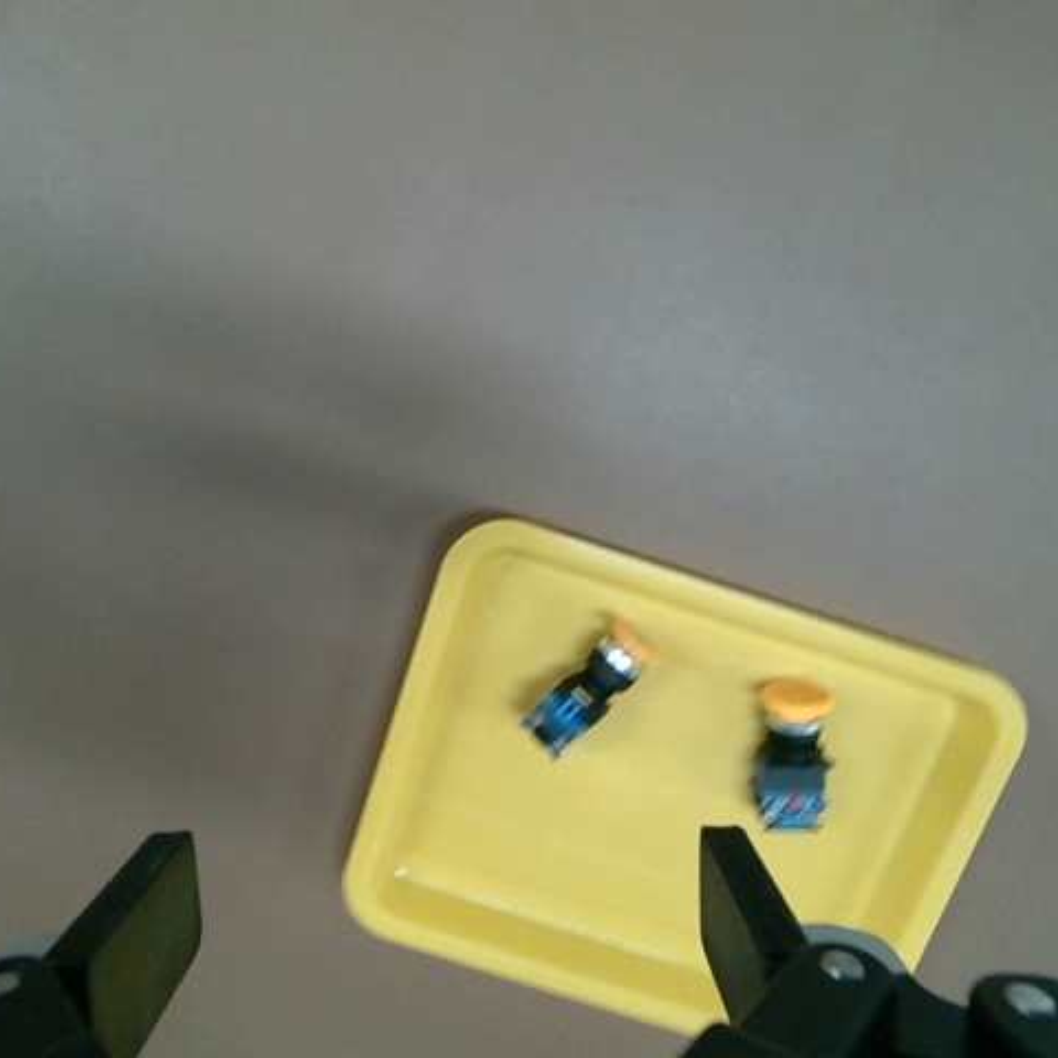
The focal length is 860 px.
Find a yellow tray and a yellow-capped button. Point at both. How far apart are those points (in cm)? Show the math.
Yellow tray: pixel (532, 869), depth: about 51.6 cm
Yellow-capped button: pixel (801, 704), depth: about 45.8 cm
Offset across the image: about 18.2 cm
Depth offset = 51.6 - 45.8 = 5.8 cm
Total distance = sqrt(offset across the image^2 + depth offset^2) = sqrt(18.2^2 + 5.8^2) = 19.1 cm
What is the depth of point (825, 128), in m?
0.426
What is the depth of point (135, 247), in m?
0.453
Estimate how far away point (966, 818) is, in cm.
47.2
